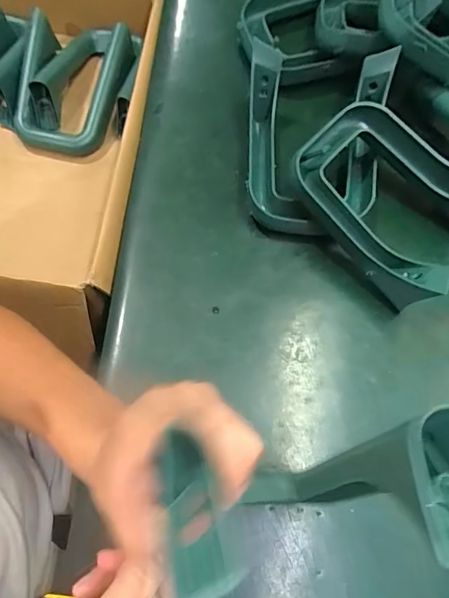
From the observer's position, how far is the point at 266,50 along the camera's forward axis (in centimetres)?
41.6

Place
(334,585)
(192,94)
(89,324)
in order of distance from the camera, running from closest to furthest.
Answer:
(334,585), (89,324), (192,94)

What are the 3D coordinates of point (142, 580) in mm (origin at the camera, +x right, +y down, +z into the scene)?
(-43, 149, 198)

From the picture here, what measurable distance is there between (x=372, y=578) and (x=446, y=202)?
310 millimetres

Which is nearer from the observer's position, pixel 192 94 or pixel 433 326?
pixel 433 326

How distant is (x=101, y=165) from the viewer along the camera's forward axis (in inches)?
20.28

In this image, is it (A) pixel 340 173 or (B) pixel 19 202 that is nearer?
(A) pixel 340 173

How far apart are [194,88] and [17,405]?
36.4 cm

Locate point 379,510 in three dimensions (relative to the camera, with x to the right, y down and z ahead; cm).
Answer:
(11.5, 15.9, 29.9)

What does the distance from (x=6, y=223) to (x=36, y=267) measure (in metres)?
0.06

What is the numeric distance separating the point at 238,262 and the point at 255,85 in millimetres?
169

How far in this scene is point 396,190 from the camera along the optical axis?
1.411ft

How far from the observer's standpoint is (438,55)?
0.41 metres

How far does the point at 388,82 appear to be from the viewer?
0.43 meters

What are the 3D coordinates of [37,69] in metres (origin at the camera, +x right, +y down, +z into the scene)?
(-0.214, -0.254, 0.498)

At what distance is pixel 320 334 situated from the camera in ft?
1.19

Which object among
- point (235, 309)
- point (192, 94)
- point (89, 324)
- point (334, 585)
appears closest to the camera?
point (334, 585)

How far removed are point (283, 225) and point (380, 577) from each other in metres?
0.29

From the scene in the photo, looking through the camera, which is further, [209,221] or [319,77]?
[319,77]

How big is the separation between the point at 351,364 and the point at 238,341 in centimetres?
9.7

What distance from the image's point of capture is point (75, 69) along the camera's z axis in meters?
0.56

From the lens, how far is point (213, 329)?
35.9 cm

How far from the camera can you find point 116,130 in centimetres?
53.2
